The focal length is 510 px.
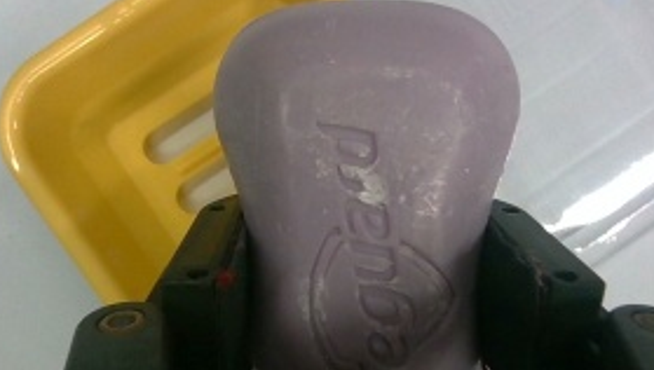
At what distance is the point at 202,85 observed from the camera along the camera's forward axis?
0.15 metres

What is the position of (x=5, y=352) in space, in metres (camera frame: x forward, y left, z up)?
(0.159, 0.105, -0.055)

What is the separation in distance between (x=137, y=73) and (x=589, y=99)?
5.45 inches

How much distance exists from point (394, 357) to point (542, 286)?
0.93 inches

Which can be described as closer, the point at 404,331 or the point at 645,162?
the point at 404,331

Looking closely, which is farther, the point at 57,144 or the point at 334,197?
the point at 57,144

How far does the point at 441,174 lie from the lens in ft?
0.26

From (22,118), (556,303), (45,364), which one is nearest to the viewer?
(556,303)

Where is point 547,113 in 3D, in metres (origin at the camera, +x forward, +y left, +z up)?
(0.166, -0.070, 0.023)

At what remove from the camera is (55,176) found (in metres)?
0.13

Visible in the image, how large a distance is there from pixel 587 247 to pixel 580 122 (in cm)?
4.0

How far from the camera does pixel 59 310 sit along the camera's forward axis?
0.524ft

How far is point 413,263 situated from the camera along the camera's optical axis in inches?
3.04

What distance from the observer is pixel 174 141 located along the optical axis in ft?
0.49

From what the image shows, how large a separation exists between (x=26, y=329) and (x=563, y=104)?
0.19 m

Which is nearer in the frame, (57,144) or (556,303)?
(556,303)

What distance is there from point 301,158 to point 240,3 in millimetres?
80

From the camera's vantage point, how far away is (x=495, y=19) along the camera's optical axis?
165 millimetres

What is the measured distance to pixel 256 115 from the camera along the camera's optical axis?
0.08m

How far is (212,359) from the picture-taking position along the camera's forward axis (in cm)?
7.1

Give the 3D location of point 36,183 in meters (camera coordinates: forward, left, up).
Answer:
(0.121, 0.071, 0.000)

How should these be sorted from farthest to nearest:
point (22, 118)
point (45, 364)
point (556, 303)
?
point (45, 364) → point (22, 118) → point (556, 303)

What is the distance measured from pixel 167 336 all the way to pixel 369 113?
4.3 centimetres
